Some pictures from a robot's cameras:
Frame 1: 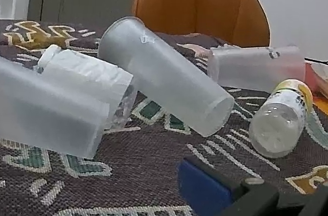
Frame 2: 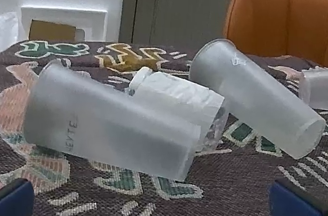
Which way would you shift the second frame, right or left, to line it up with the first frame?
Left

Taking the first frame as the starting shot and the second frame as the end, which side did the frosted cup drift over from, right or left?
Left

